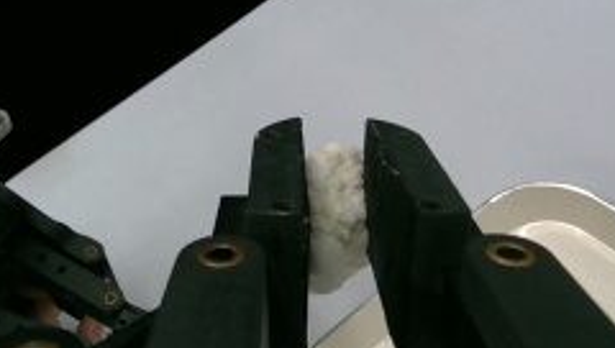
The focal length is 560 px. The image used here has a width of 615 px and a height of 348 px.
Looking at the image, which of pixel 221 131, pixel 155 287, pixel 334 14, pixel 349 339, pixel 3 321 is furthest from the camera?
pixel 334 14

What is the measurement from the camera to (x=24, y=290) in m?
0.20

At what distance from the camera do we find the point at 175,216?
360 mm

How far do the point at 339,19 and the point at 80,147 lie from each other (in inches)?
9.77

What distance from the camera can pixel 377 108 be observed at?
0.34 metres

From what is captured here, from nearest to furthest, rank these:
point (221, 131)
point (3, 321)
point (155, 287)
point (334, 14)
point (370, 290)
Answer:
point (3, 321)
point (370, 290)
point (155, 287)
point (221, 131)
point (334, 14)

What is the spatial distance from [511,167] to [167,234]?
206mm

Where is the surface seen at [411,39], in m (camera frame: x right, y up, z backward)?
(0.071, 0.092, -0.377)

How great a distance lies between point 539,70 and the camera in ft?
1.01

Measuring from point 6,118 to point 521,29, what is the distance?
0.945ft

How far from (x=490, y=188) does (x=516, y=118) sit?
4.6 cm

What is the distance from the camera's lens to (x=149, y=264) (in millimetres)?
340

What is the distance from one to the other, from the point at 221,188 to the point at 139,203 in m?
0.07

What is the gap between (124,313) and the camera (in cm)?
19.9

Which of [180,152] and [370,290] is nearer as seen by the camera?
[370,290]

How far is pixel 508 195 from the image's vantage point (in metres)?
0.24

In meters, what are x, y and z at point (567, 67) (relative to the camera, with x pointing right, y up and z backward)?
(0.140, 0.057, -0.300)

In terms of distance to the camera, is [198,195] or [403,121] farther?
[198,195]

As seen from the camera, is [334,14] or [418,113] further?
[334,14]

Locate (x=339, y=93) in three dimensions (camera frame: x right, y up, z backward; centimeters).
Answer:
(2.1, 5.4, -37.1)

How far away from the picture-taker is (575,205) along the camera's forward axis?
0.23 meters

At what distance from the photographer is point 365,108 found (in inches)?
13.75

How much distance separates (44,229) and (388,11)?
297mm
